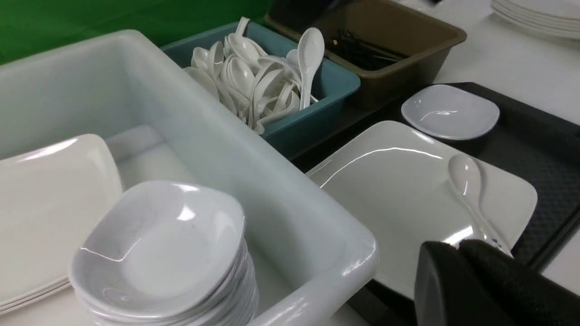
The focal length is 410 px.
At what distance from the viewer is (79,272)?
0.309m

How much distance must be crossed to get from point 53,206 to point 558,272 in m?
0.594

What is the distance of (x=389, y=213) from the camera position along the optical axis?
0.506 m

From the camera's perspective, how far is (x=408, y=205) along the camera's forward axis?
0.515m

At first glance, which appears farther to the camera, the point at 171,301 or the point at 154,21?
the point at 154,21

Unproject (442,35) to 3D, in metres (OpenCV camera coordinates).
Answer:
(0.261, -0.229, 0.710)

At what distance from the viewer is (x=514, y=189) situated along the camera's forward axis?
0.505 metres

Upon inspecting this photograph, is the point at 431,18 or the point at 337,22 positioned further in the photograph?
the point at 337,22

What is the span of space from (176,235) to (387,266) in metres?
0.236

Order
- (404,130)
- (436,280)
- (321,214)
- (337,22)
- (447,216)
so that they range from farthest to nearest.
1. (337,22)
2. (404,130)
3. (447,216)
4. (321,214)
5. (436,280)

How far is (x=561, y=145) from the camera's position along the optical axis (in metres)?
0.576

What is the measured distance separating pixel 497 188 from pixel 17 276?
1.847ft

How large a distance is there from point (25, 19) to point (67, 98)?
0.110 metres

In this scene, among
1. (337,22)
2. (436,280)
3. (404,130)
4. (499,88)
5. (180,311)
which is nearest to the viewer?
(436,280)

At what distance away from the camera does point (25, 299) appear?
1.339 feet

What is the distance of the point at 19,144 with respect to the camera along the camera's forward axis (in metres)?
0.571

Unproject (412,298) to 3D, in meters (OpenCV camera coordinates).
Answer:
(0.121, 0.131, 0.412)

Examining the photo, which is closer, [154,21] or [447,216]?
[447,216]

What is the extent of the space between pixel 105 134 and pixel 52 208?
0.165 metres

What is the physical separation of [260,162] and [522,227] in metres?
0.315

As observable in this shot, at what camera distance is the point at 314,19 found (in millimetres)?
829

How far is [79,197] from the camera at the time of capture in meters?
0.525

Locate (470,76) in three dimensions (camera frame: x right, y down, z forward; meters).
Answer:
(0.329, -0.170, 0.760)
